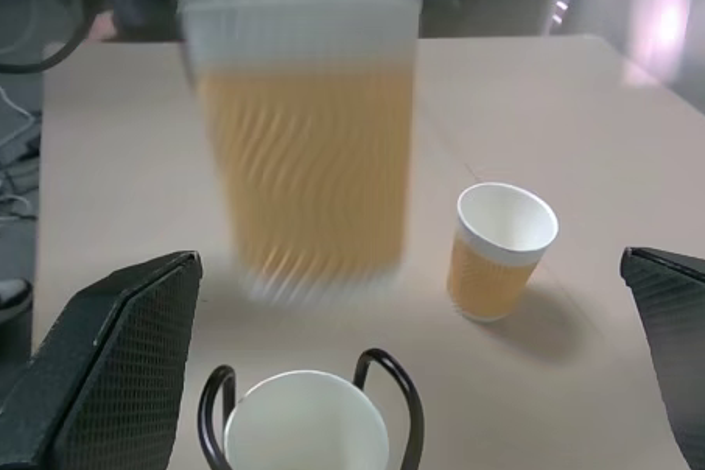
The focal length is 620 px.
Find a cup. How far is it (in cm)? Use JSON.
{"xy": [506, 229], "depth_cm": 45.7}
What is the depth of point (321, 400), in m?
0.300
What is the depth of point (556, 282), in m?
0.504
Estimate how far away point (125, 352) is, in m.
0.073
